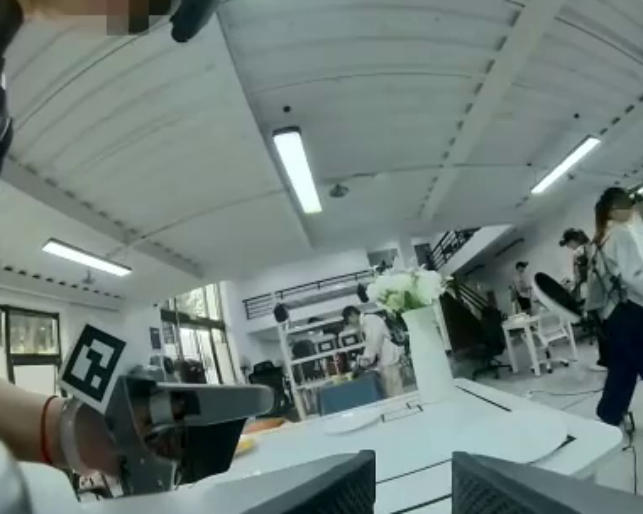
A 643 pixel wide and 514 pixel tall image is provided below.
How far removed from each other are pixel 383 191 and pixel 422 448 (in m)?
3.521

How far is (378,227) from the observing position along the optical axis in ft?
14.291

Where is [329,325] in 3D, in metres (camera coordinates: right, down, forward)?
(0.081, 0.963, 3.611)

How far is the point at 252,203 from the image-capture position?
3.283m

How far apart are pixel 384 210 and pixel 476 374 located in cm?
299.9

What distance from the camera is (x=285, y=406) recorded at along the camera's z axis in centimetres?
339.5

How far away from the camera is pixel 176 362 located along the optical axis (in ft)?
16.503

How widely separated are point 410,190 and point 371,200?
22.25 inches

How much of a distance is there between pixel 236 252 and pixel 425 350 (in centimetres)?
415.0

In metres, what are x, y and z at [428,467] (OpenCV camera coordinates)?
(0.120, 0.264, 0.228)

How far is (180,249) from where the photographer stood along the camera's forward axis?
386.3 cm

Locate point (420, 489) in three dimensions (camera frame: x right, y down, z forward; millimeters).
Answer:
(91, 252, 188)

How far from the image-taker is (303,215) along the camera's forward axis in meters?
3.673

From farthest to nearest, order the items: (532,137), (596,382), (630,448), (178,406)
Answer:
(532,137)
(596,382)
(630,448)
(178,406)

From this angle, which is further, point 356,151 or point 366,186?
point 366,186

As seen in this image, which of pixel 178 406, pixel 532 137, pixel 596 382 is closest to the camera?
pixel 178 406

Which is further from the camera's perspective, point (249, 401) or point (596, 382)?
point (596, 382)

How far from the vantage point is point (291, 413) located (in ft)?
10.715

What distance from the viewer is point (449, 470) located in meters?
0.202

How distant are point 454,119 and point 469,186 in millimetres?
1445

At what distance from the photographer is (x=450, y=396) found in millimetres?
480

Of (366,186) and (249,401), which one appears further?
(366,186)

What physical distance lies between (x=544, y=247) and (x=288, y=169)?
4598mm
